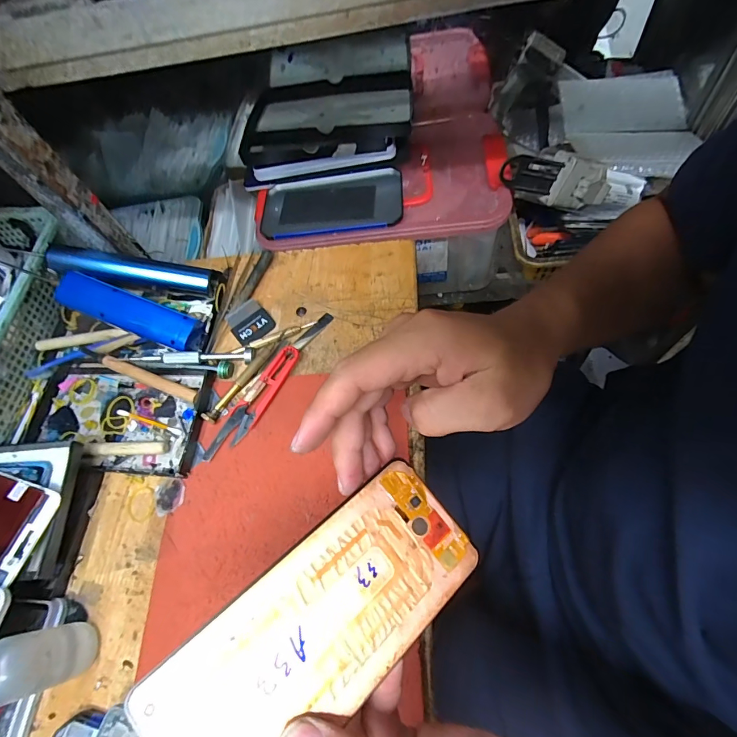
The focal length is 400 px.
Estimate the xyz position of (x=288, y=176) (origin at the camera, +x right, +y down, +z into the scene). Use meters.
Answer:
(-0.100, -0.241, 0.506)

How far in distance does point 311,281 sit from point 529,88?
467 mm

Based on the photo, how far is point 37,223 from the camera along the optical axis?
0.433 m

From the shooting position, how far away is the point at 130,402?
0.378 meters

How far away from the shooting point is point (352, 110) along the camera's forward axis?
499mm

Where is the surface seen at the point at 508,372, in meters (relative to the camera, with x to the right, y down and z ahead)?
(0.068, 0.002, 0.197)

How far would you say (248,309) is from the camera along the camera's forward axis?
407 millimetres

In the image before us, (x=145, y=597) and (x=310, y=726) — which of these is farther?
(x=145, y=597)

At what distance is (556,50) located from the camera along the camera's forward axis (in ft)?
1.858

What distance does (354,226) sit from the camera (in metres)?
0.476

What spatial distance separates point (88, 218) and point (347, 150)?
28.0 centimetres

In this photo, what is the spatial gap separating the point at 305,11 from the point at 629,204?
1.546 ft

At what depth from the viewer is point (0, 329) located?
14.08 inches

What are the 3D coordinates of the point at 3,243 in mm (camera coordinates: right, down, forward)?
(-408, -139, 451)

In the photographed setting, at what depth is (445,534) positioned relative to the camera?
0.213 metres

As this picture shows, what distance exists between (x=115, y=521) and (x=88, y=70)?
1.131 ft

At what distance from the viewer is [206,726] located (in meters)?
0.158

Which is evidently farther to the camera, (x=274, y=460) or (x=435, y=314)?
(x=274, y=460)

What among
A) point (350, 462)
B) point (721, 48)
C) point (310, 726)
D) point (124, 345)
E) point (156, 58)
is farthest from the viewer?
point (721, 48)

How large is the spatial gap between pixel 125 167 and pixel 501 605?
0.802 m

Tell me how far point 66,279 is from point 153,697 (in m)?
0.362

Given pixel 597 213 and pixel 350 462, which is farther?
pixel 597 213

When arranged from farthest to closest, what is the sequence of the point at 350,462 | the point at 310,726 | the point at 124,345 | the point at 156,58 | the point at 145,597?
the point at 124,345
the point at 145,597
the point at 156,58
the point at 350,462
the point at 310,726
